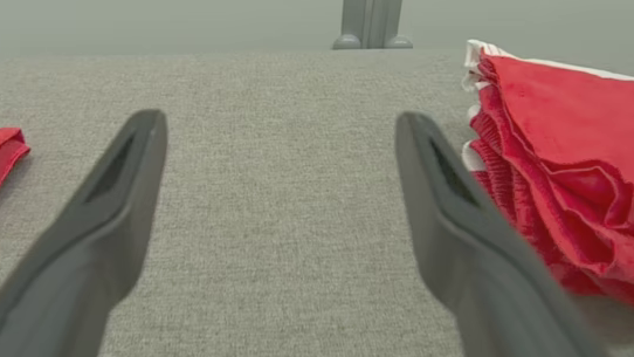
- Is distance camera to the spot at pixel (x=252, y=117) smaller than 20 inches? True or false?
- true
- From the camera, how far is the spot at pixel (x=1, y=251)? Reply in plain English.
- The depth is 10.3 inches.
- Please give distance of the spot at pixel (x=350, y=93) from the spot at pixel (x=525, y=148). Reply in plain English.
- About 6.0 inches apart.
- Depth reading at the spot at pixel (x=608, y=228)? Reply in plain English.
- It's roughly 8.6 inches from the lens.
